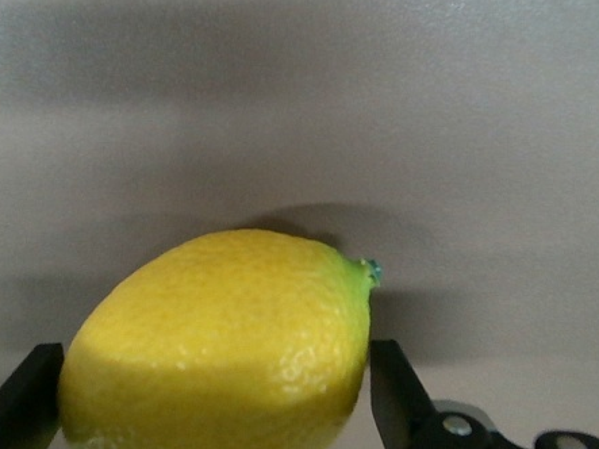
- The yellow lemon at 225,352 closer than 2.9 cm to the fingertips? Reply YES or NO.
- NO
